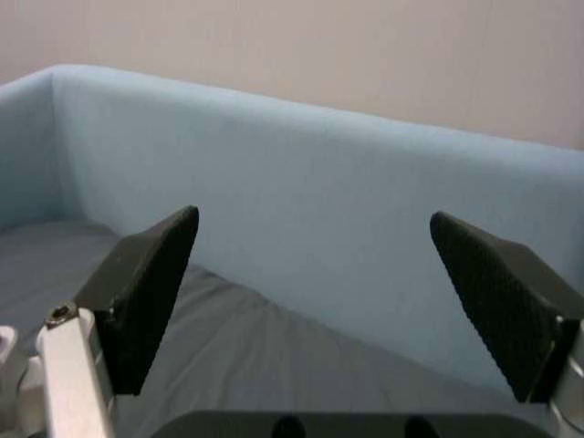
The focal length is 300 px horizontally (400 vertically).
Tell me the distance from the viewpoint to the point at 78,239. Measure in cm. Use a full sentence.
The distance from the camera to the point at 78,239 is 82.6 cm.
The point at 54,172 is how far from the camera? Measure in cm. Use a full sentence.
Relative to the camera, the point at 54,172 sits at a depth of 93.3 cm.
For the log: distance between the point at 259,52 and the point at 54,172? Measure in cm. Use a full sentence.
In the real scene, the point at 259,52 and the point at 54,172 are separated by 72.2 cm, point to point.
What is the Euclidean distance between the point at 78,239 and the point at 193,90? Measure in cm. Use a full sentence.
The distance separating the point at 78,239 and the point at 193,90 is roughly 46.2 cm.
